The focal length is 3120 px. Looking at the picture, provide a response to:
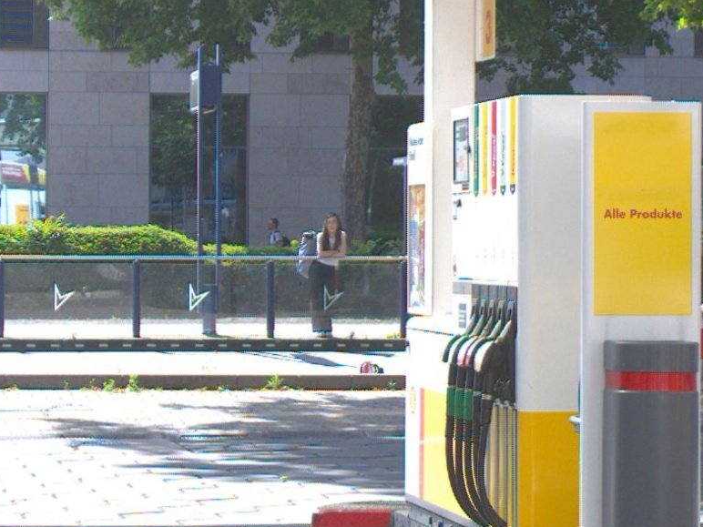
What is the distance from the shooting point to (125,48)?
77.2 m

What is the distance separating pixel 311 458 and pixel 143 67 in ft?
188

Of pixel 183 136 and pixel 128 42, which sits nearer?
pixel 128 42

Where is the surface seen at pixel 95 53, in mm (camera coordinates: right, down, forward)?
(-6342, -5189, 77153)

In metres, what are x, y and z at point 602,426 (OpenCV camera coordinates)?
(0.88, 0.57, 11.05)

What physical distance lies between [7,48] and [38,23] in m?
1.04

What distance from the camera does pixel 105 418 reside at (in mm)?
24048

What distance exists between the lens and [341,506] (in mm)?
16784

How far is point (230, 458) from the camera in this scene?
67.6 ft

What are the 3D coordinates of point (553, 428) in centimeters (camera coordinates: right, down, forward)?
(76, 62, 1179)

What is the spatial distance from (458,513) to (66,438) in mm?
9315

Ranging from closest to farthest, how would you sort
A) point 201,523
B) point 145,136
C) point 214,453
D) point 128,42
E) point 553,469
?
point 553,469
point 201,523
point 214,453
point 128,42
point 145,136

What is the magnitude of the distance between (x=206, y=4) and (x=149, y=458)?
45471 millimetres

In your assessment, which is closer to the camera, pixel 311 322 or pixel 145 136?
pixel 311 322

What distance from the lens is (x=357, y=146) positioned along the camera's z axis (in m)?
77.9

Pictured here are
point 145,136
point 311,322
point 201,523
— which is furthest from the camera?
point 145,136

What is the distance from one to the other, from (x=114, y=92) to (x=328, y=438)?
55.0 m

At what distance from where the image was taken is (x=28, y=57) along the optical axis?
252 feet

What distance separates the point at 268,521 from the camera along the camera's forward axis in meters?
15.6

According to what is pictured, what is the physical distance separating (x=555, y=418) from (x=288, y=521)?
12.8ft

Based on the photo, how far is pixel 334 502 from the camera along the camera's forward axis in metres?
16.9

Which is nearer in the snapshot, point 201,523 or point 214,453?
point 201,523

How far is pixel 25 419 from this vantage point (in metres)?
23.9
